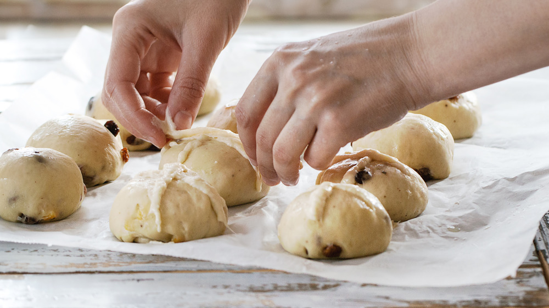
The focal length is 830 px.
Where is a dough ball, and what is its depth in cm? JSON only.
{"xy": [168, 207], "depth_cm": 52.4}
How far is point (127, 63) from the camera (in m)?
0.59
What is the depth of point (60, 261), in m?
0.49
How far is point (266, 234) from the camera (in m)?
0.53
